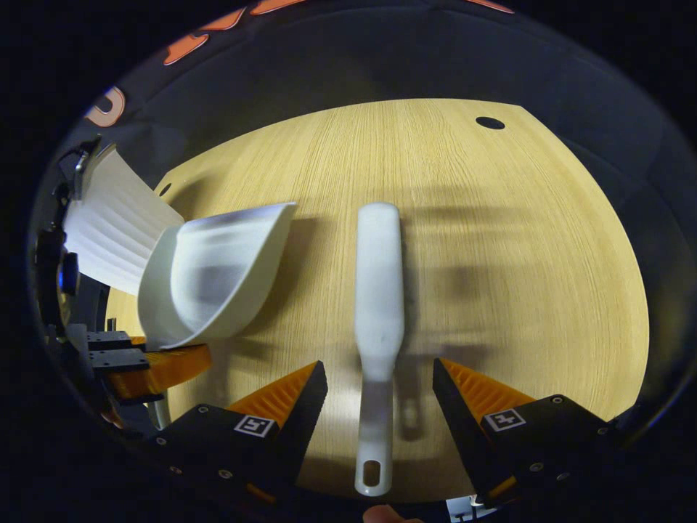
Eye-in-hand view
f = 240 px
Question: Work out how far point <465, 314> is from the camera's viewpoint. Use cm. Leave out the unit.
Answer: 17.7

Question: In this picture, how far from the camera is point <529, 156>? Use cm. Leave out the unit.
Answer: 22.8

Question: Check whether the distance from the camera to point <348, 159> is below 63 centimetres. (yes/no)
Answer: yes

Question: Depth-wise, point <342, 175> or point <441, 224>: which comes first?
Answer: point <441, 224>

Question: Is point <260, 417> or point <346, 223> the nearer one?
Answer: point <260, 417>

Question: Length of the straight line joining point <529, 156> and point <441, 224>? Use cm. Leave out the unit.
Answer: 21.2

